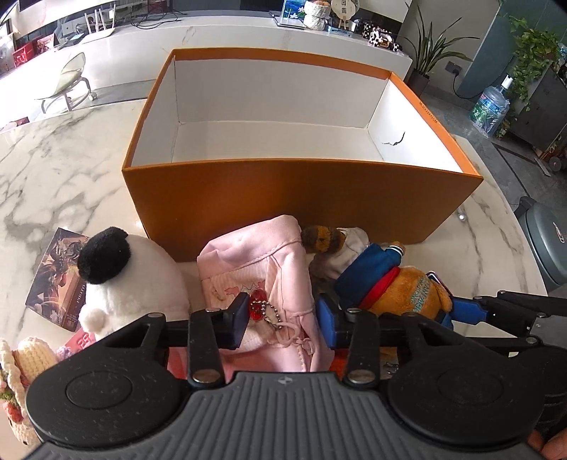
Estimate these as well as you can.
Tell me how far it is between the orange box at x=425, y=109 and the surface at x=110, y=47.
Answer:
56.7 inches
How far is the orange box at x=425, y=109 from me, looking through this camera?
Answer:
9.9 inches
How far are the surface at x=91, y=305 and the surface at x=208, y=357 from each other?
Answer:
4.1 inches
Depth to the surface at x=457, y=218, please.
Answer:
13.0 inches
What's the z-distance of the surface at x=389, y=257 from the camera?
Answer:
7.3 inches
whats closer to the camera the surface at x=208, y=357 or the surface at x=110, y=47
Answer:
The surface at x=208, y=357
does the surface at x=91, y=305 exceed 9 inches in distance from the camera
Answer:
Nope
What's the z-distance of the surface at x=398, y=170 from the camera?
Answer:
6.7 inches
